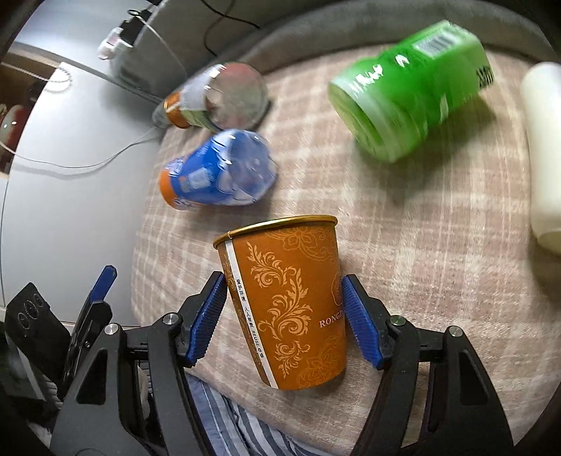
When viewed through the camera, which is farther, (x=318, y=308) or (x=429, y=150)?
(x=429, y=150)

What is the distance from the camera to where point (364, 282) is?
0.129m

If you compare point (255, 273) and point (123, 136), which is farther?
point (123, 136)

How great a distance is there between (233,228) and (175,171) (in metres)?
0.084

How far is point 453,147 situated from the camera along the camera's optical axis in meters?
0.109

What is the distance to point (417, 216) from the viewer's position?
11.9 centimetres

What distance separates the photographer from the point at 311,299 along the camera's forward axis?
0.089 metres

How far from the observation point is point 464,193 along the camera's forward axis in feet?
0.332

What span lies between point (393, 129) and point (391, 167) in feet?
0.159

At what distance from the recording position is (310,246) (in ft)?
0.305

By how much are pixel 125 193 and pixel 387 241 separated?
55.5cm

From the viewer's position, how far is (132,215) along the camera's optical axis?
0.453 m

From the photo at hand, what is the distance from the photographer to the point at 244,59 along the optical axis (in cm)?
23.4

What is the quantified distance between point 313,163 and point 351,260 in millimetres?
86

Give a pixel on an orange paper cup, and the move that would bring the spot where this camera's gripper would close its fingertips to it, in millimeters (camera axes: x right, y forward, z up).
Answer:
(291, 302), offset (3, -42, 3)

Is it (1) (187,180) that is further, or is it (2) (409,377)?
(1) (187,180)

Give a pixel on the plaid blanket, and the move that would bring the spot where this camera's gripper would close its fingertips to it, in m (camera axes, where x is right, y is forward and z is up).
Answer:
(421,281), offset (0.083, -0.022, 0.001)

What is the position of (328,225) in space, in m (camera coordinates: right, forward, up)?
(0.022, 0.101, -0.002)

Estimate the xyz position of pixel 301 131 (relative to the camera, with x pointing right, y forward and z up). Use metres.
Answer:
(0.019, 0.191, 0.086)
